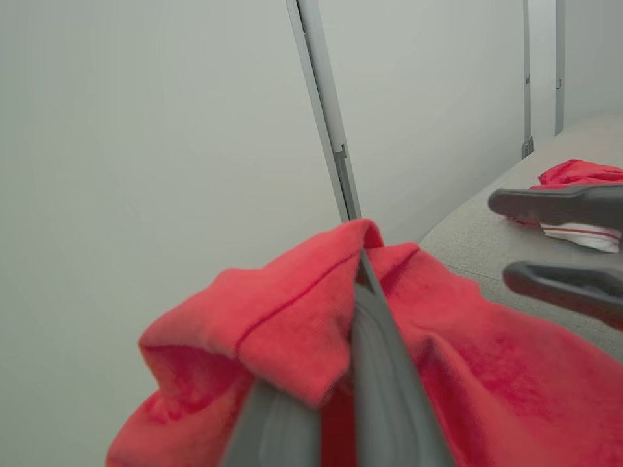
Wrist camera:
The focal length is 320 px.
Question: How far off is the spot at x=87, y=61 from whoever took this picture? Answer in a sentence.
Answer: That's 46.1 cm.

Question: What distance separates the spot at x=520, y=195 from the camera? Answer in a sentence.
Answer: The depth is 11.0 cm.

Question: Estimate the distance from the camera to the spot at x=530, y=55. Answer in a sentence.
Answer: The depth is 119.5 cm.

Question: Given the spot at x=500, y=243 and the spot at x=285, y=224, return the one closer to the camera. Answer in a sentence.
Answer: That's the spot at x=500, y=243.

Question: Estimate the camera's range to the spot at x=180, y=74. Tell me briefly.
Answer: Depth: 53.2 cm.

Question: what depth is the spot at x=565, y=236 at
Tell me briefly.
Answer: Maybe 40.1 cm.

